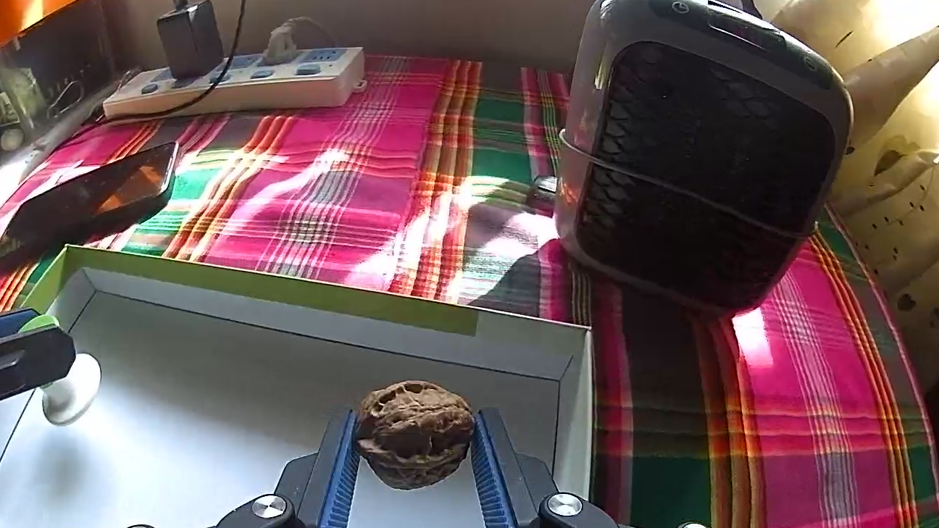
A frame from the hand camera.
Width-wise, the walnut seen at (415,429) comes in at 28 millimetres.
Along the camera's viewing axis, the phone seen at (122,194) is 242 millimetres out.
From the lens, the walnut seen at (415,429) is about 105 millimetres away.
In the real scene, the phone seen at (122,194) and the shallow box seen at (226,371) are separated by 167 millimetres, point to point.
